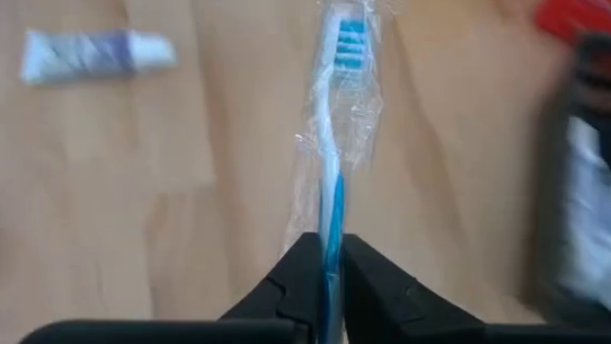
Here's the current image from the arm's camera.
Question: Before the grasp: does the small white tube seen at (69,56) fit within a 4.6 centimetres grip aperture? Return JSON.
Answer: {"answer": true}

